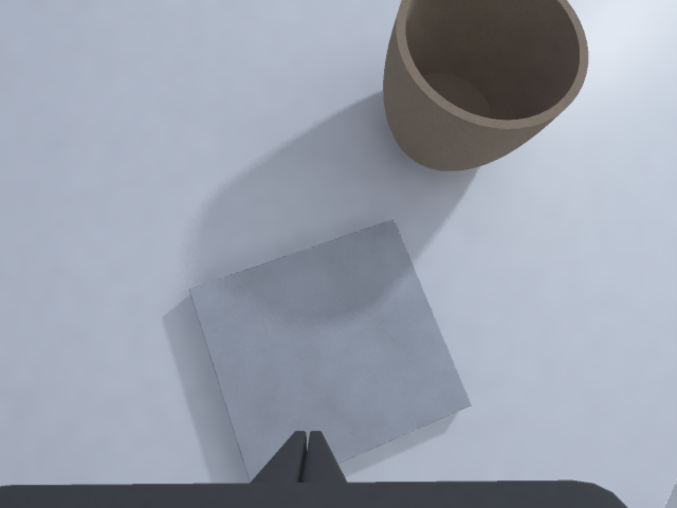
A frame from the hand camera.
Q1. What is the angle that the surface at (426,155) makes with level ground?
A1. roughly 78 deg

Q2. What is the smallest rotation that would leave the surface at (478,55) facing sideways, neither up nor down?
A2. roughly 16 deg

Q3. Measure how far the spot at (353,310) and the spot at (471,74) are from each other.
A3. roughly 17.3 cm

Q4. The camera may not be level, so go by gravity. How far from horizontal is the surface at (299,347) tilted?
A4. roughly 0 deg

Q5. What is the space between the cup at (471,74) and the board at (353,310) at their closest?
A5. roughly 3.9 cm

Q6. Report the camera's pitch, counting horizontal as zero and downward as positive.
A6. roughly 75 deg

